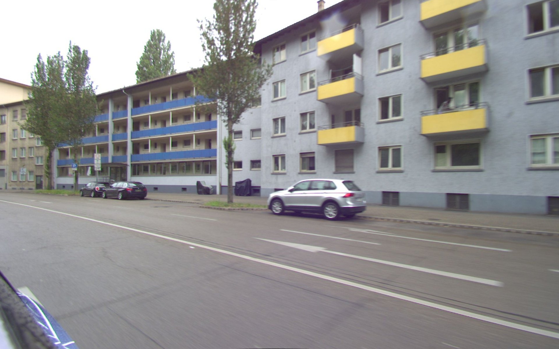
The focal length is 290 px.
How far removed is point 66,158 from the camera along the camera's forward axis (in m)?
44.1

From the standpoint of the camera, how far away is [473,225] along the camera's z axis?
32.5 feet

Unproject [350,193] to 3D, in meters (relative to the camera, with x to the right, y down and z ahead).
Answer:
(2.86, 0.75, 10.97)

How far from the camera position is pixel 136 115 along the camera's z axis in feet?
110

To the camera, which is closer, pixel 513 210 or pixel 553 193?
pixel 553 193

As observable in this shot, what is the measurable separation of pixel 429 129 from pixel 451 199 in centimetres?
346

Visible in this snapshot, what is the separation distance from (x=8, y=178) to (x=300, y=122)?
164 feet

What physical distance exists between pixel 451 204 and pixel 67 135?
34.2 meters

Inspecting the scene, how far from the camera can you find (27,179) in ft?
142

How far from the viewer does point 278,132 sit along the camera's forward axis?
2225 cm

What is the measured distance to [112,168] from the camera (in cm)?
3555

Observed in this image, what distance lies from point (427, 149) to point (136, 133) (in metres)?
30.6

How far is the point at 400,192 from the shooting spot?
15.6 m

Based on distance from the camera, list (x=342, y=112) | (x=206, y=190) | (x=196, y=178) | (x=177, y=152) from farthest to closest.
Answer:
(x=177, y=152), (x=196, y=178), (x=206, y=190), (x=342, y=112)

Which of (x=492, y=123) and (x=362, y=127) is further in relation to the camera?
(x=362, y=127)

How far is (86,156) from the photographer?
41.2 meters

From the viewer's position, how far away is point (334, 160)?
18325 mm

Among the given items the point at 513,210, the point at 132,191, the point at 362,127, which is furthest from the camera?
the point at 132,191

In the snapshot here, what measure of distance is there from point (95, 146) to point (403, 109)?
3837cm

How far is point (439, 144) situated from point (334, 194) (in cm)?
696

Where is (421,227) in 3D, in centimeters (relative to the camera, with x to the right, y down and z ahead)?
(509, 183, 1013)

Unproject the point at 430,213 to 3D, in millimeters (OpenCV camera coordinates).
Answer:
(6881, 1728, 12877)

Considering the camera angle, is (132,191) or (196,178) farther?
(196,178)
